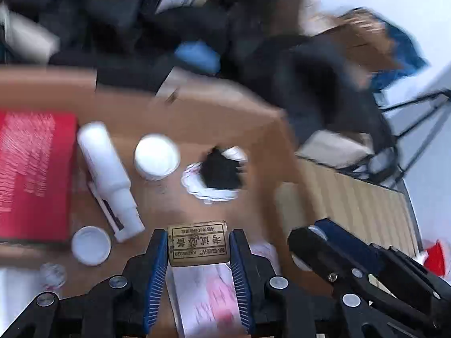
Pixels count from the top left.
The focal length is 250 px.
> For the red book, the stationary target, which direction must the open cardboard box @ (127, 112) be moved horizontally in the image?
Left
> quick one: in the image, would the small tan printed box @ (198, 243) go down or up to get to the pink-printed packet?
Down
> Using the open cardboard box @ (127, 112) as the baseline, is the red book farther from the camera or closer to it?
Closer
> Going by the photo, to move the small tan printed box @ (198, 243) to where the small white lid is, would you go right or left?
Left
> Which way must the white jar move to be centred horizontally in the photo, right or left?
Right
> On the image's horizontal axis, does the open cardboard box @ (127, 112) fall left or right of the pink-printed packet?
Left
